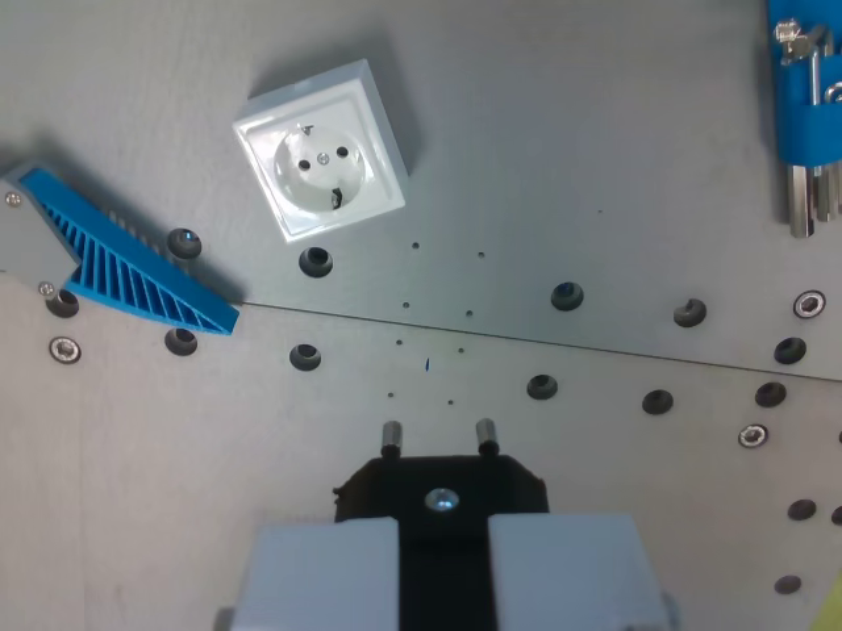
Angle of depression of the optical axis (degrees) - 62 deg
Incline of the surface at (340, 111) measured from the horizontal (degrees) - 5 deg
